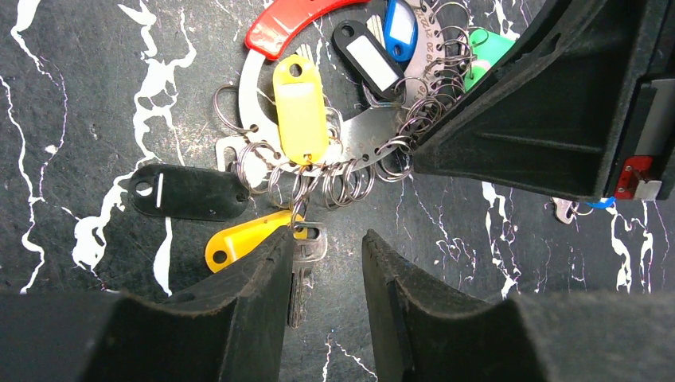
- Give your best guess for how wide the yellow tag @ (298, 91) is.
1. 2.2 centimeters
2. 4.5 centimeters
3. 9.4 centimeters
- 1. 2.2 centimeters
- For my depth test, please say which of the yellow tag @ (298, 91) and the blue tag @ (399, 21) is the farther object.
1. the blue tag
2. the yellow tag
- 1. the blue tag
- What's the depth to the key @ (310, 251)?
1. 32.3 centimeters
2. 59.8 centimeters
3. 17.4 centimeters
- 3. 17.4 centimeters
